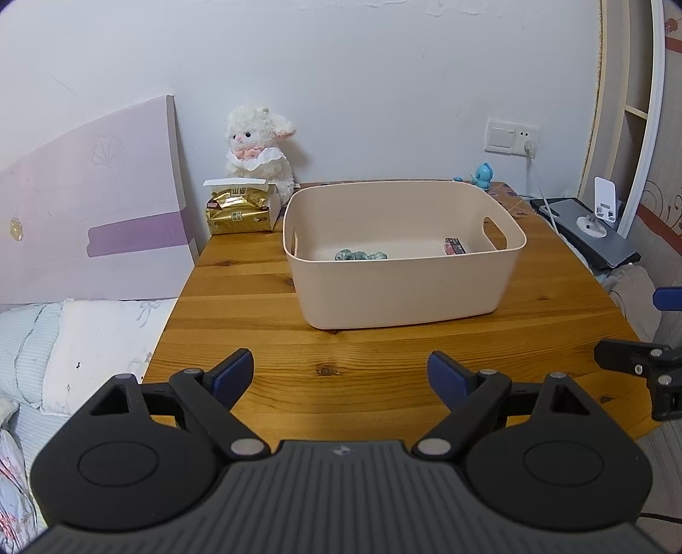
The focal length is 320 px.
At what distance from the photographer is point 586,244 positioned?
2.014ft

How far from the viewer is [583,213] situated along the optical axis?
0.722 metres

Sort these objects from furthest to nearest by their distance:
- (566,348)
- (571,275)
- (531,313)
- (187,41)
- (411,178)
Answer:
(411,178)
(187,41)
(571,275)
(531,313)
(566,348)

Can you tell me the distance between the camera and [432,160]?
0.766 metres

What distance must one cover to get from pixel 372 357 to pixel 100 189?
0.812m

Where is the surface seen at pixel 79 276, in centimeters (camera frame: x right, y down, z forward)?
(-85.1, -0.3, 77.0)

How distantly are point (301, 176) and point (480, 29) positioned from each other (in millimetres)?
606

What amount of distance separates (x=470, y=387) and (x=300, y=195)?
16.08 inches

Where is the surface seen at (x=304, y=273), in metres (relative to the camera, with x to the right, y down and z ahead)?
(-0.040, -0.004, 0.331)

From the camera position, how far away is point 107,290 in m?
0.802

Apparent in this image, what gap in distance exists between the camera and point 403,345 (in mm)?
380

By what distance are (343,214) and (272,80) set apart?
410mm

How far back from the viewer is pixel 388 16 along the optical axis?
0.532 m

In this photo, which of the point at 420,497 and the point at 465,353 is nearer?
the point at 420,497

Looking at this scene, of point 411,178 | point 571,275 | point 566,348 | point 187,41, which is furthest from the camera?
point 411,178

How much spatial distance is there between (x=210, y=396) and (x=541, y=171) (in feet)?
3.283

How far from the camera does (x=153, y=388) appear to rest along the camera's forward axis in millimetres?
87

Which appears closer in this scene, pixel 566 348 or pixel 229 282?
pixel 566 348

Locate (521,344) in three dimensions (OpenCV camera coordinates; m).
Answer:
(0.236, 0.088, 0.365)

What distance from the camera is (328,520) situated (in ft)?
0.133

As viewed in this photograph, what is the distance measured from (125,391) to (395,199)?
1.529 ft

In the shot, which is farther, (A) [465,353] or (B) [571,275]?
(B) [571,275]

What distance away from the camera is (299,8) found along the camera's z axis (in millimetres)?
513
